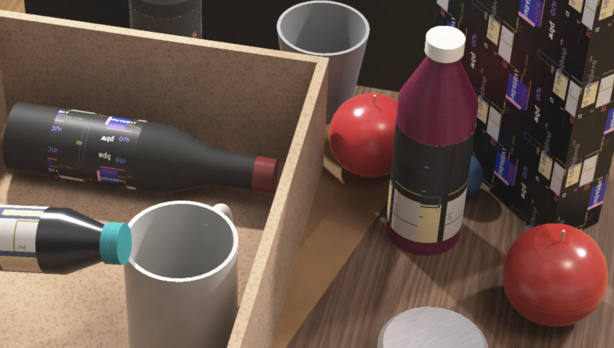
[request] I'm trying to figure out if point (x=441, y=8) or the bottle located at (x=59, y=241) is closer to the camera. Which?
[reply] the bottle located at (x=59, y=241)
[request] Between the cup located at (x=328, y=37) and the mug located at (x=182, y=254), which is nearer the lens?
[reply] the mug
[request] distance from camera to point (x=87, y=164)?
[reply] around 1.26 m
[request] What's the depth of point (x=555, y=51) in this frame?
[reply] around 1.17 m
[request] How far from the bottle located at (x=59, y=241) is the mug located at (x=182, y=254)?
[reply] around 0.13 m
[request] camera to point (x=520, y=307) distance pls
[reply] around 1.17 m
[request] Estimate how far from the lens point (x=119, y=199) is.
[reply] around 1.29 m
